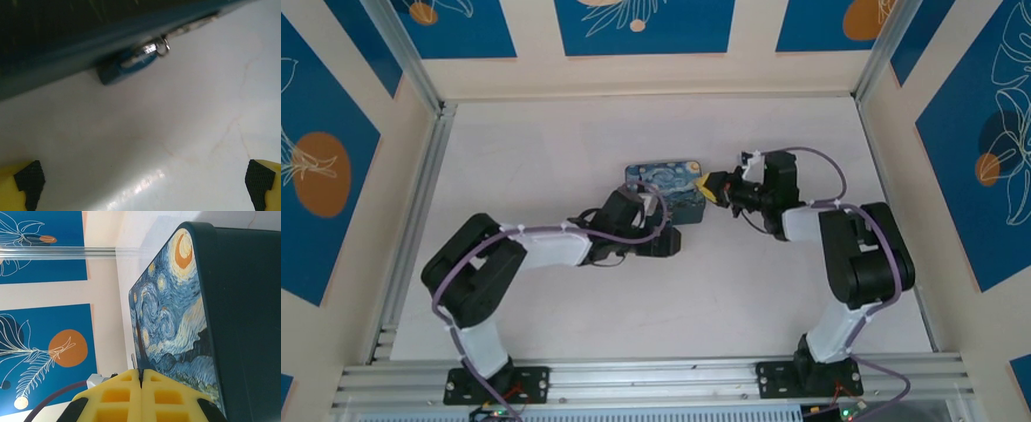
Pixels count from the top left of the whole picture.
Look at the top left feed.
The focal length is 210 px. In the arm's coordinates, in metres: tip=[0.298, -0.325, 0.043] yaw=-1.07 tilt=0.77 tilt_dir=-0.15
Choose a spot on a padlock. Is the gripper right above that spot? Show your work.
Padlock: pixel (127, 66)
Spot straight below the gripper: (120, 162)
Offset right in the picture ≈ -0.010 m (measured parallel to the ground, though from here the point appears right of the landing spot)
Offset up in the picture ≈ 0.046 m
Picture right, in the arm's axes = (cos(yaw), sin(yaw)) = (cos(-1.07), sin(-1.07)) = (0.480, -0.877)
Picture up, in the arm's axes = (-sin(yaw), cos(yaw)) = (0.877, 0.480)
Move = offset right * picture right + offset up * picture up = -0.010 * (0.480, -0.877) + 0.046 * (0.877, 0.480) = (0.036, 0.031) m
New position = tip + move = (0.298, -0.325) + (0.036, 0.031) = (0.334, -0.294) m
Length of the move = sqrt(0.036^2 + 0.031^2) = 0.048 m
Lined up (within 0.02 m)? 0.048 >= 0.02, so no
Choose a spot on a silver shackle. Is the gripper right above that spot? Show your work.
Silver shackle: pixel (155, 49)
Spot straight below the gripper: (120, 162)
Offset right in the picture ≈ -0.007 m (measured parallel to the ground, though from here the point appears right of the landing spot)
Offset up in the picture ≈ 0.048 m
Picture right, in the arm's axes = (cos(yaw), sin(yaw)) = (cos(-1.07), sin(-1.07)) = (0.480, -0.877)
Picture up, in the arm's axes = (-sin(yaw), cos(yaw)) = (0.877, 0.480)
Move = offset right * picture right + offset up * picture up = -0.007 * (0.480, -0.877) + 0.048 * (0.877, 0.480) = (0.039, 0.029) m
New position = tip + move = (0.298, -0.325) + (0.039, 0.029) = (0.337, -0.296) m
Length of the move = sqrt(0.039^2 + 0.029^2) = 0.049 m
Lined up (within 0.02 m)? 0.049 >= 0.02, so no
